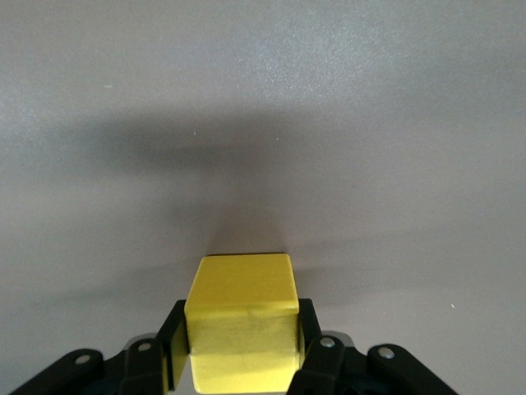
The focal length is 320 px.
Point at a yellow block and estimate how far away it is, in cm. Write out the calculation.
Position in the image: (242, 313)
Opposite edges: (187, 327), (298, 320)
Apparent span = √((298 - 187)² + (327 - 320)²) = 111 px
True span ≈ 4.8 cm
Distance from the camera = focal length · true span / apparent span = 320 · 4.8 / 111 = 13.8 cm
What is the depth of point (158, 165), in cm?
16.6
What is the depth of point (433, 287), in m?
0.19
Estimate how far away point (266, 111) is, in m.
0.16
